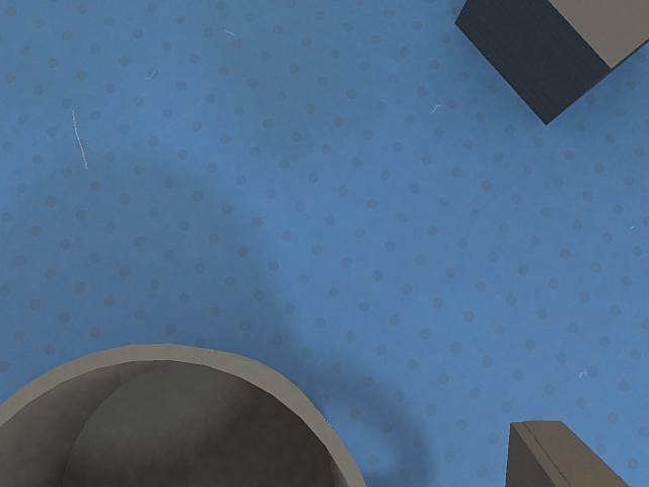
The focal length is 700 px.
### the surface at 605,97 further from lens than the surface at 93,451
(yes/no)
Yes.

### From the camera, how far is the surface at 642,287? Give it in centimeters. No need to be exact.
22

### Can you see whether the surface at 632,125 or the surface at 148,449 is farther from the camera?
surface at 632,125

